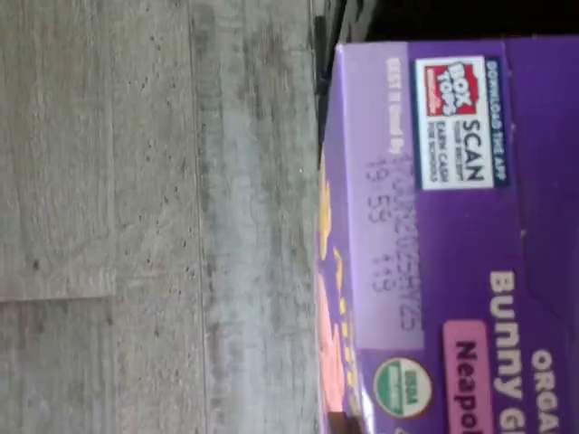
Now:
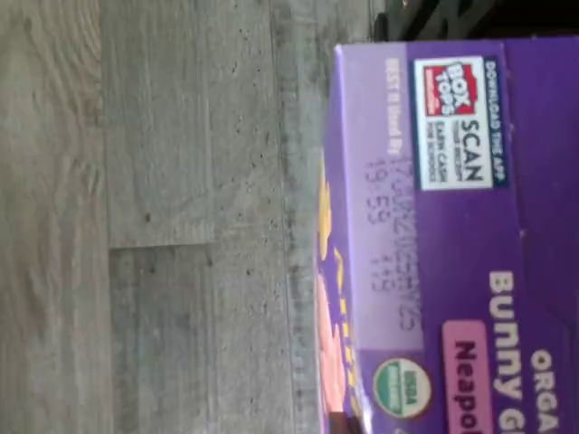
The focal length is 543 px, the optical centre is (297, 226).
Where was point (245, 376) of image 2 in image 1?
out of view
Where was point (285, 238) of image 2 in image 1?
[203, 288]
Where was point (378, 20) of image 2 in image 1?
[315, 24]
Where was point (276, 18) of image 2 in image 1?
[196, 23]
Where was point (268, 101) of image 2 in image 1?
[185, 122]
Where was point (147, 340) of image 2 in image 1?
[33, 414]
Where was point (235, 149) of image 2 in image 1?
[144, 181]
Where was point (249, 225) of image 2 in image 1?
[159, 273]
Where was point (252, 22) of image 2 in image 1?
[168, 27]
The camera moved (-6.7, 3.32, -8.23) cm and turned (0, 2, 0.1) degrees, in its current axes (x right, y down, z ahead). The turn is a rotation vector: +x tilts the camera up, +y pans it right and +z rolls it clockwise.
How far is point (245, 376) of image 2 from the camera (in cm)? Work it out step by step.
Match in image 1: out of view, so can't triangulate
Depth by eye ≈ 44.1 cm
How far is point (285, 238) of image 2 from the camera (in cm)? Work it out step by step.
Match in image 1: (203, 288)
Lens distortion: small
Without the rotation = (203, 288) rotated by (0, -2, -0.1) degrees = (183, 289)
Shift in x = 183 − 285 = -102 px
Pixels from centre = 183 − 297 = -114 px
Depth = (focal length × move right − pixels from centre × move ahead) ÷ shift = (543 × (-6.7) − (-114) × (-8.23)) ÷ (-102) = (-3638.1 − 938.22) ÷ (-102) = -4576.32 ÷ (-102) = 44.9 cm
